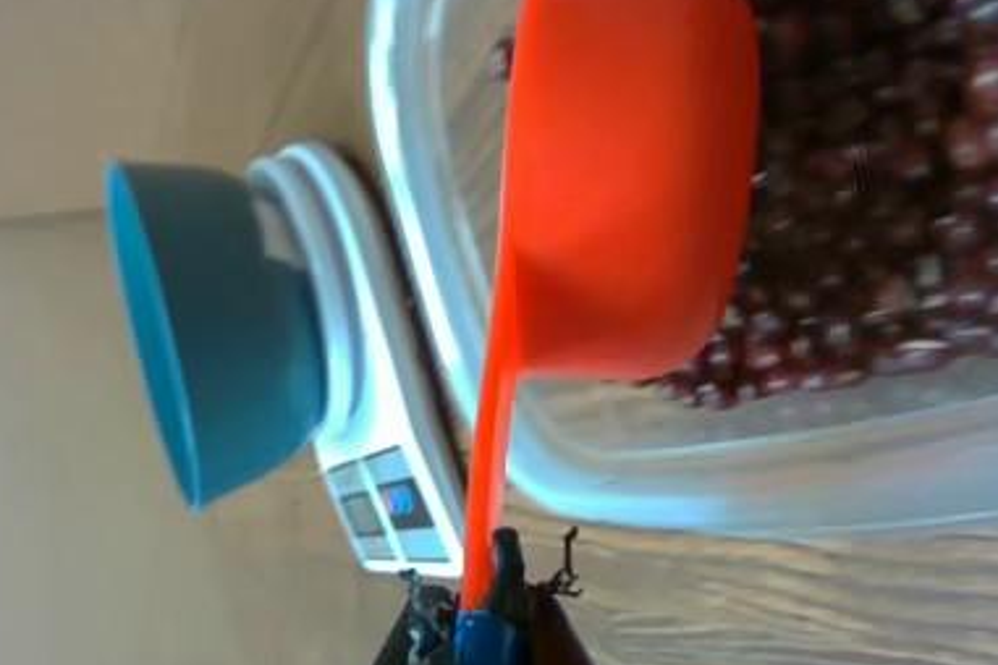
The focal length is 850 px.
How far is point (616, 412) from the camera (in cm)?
16.4
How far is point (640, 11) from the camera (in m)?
0.10
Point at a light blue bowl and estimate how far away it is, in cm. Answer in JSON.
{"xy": [221, 312], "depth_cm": 33.6}
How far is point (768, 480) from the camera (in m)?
0.12
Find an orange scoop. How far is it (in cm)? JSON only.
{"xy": [635, 69], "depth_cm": 9.9}
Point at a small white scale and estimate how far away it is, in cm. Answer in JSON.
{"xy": [378, 443], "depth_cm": 39.2}
